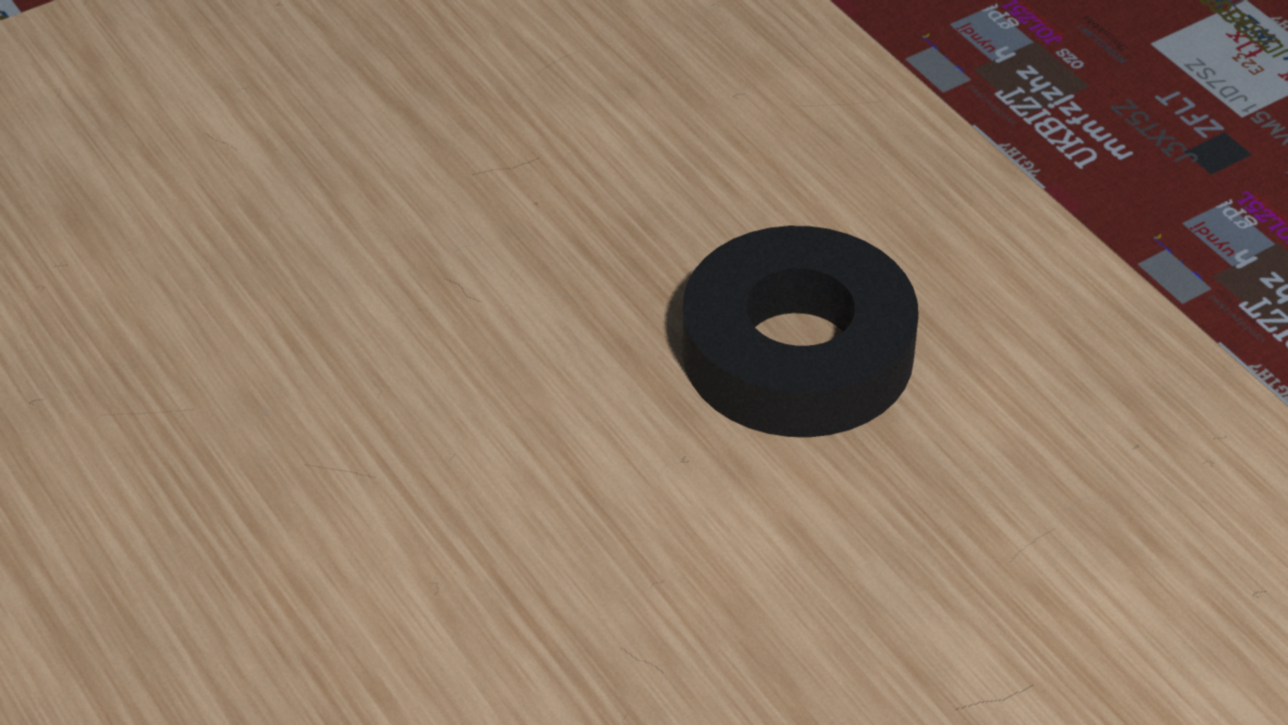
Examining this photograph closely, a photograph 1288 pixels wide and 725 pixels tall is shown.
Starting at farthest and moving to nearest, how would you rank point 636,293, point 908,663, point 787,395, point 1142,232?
1. point 1142,232
2. point 636,293
3. point 787,395
4. point 908,663

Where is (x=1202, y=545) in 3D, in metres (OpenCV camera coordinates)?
(0.155, 0.051, 0.706)

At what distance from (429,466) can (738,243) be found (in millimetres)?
117

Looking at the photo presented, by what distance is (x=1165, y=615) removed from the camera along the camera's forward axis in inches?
27.14

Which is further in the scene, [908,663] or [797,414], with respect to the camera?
[797,414]

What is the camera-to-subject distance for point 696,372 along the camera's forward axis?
741 millimetres

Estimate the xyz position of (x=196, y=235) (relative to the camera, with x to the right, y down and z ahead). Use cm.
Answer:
(-14.0, -4.0, 79.4)

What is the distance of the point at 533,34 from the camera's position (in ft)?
2.827

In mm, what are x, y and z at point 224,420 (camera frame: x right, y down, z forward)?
(-122, 17, 740)

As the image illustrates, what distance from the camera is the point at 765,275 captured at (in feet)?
2.472

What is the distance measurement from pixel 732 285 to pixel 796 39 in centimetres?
14.1

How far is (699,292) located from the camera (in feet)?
2.456

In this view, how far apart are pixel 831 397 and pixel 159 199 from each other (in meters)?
0.231

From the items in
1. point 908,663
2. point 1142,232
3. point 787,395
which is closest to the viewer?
point 908,663

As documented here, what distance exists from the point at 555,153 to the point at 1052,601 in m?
0.231

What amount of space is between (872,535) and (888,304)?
7.5 centimetres

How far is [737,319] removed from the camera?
0.741m

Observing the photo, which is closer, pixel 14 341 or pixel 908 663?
pixel 908 663

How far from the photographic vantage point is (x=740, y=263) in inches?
29.80

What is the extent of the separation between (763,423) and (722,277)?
0.159 feet

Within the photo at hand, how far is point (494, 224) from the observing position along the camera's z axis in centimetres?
79.7

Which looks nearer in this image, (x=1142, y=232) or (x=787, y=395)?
(x=787, y=395)

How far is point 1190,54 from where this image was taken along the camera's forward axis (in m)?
1.860
